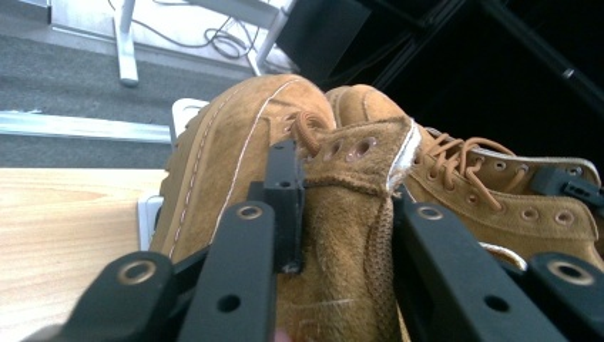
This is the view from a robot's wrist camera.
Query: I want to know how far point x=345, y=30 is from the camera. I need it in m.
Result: around 1.542 m
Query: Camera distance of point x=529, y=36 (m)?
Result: around 1.042 m
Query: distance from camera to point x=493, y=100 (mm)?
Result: around 1208 mm
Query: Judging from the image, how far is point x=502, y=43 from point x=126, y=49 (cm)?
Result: around 156.8 cm
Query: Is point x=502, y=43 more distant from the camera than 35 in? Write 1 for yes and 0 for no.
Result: 1
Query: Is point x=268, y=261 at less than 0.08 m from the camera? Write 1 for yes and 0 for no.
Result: 1
